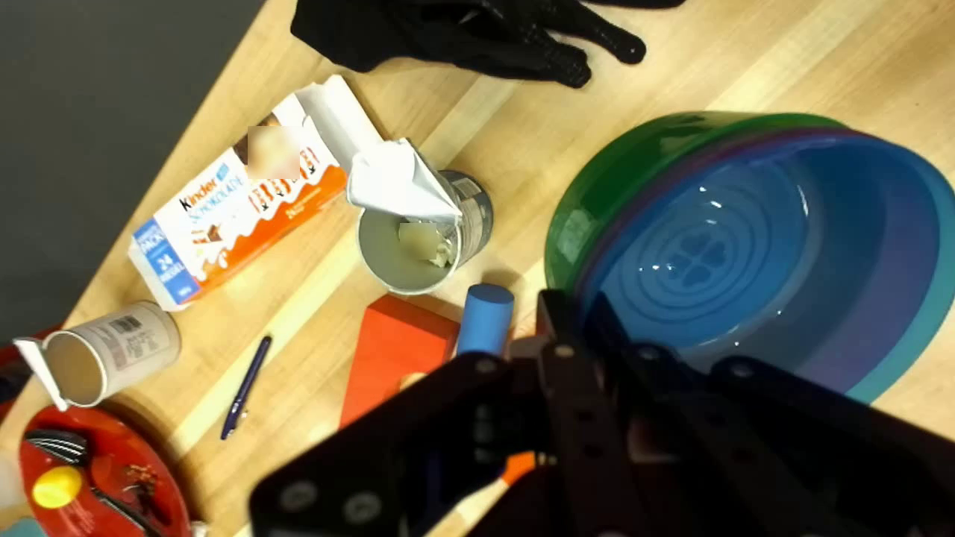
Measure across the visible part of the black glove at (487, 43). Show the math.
Real size ≈ 25.4 cm
Opposite edges: (307, 43), (643, 43)
Size in the image = 643 - 307 = 336 px
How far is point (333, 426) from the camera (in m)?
0.547
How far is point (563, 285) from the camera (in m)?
0.169
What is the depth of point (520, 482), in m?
0.089
